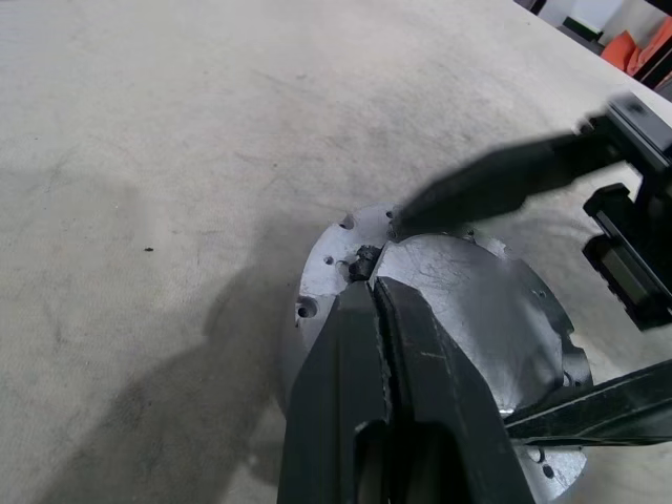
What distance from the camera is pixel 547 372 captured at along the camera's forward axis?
11.0cm

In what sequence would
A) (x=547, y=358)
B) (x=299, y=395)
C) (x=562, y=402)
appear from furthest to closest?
(x=547, y=358)
(x=562, y=402)
(x=299, y=395)

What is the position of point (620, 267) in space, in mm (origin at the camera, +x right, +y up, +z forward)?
(78, -4, 113)

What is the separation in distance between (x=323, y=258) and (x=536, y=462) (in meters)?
0.070

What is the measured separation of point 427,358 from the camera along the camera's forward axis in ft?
0.209

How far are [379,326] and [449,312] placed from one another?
0.154 ft

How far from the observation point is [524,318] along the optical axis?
0.120 m

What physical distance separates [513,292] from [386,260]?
0.041 m

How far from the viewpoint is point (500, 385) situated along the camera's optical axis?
103 mm

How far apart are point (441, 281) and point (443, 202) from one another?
0.027 metres

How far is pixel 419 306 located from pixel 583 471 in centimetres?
7.2

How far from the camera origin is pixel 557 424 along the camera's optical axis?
0.270 feet

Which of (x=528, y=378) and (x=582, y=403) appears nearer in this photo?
(x=582, y=403)

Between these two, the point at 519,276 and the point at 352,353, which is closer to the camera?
the point at 352,353

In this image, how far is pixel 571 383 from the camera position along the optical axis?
0.360ft

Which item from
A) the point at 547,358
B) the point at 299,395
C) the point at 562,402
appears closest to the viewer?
the point at 299,395

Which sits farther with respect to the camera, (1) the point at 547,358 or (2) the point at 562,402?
(1) the point at 547,358

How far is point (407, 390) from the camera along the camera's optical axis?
6.0 cm

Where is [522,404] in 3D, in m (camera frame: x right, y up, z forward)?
(0.045, -0.037, 0.100)

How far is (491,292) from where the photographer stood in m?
0.124

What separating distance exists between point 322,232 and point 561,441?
7.7 centimetres

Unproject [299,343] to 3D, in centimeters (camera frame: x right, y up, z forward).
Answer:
(-0.8, -2.0, 8.9)

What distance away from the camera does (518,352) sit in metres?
0.112
